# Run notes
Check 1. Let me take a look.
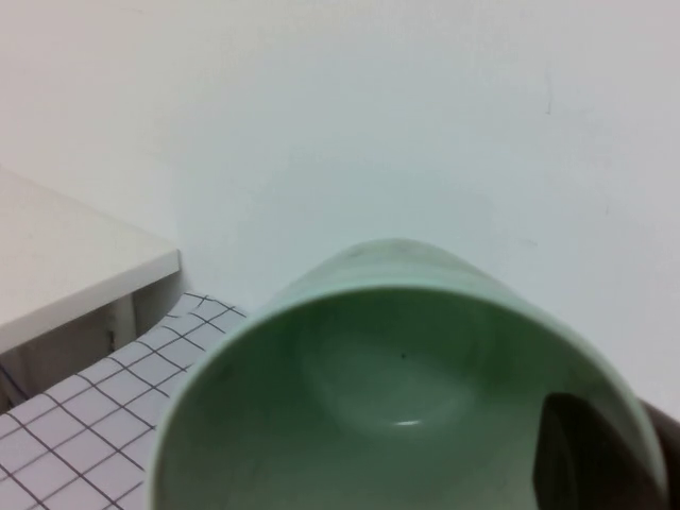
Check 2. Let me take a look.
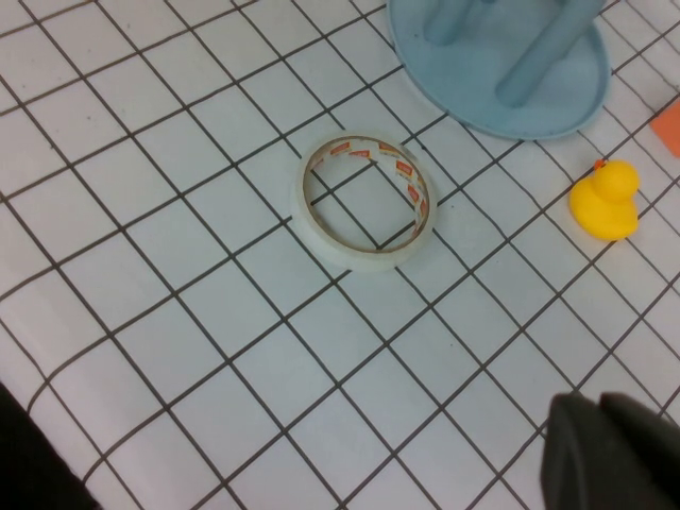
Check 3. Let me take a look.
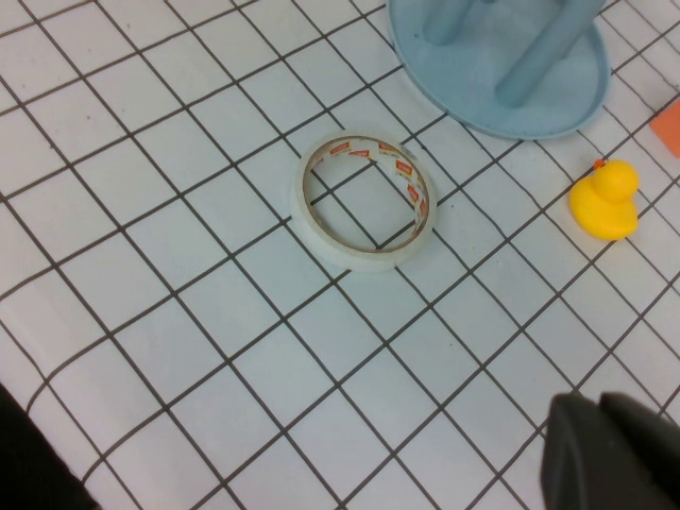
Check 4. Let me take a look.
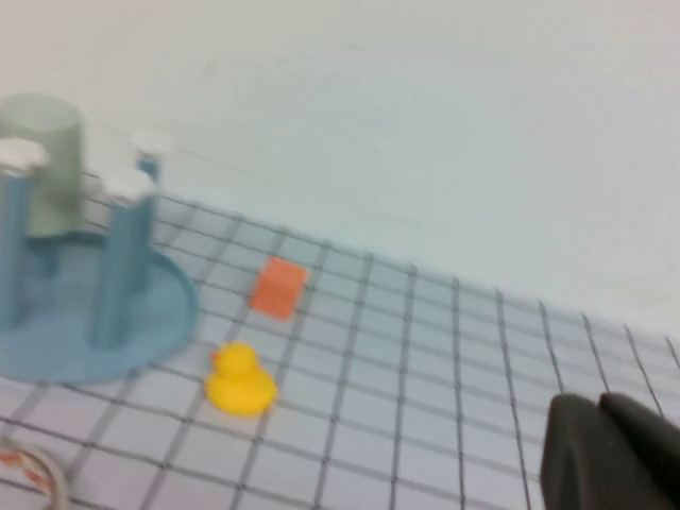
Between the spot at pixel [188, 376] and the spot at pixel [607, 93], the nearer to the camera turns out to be the spot at pixel [188, 376].
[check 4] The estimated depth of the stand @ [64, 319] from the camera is 0.481 meters.
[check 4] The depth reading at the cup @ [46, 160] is 0.432 meters.
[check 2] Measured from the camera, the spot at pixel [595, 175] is 0.444 meters away.
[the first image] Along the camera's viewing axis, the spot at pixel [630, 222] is 0.475 meters out.
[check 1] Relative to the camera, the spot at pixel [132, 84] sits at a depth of 0.744 meters.
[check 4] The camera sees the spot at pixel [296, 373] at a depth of 0.503 meters.
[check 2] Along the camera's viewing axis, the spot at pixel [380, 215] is 0.415 meters out.
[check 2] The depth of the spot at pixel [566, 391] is 0.403 meters.
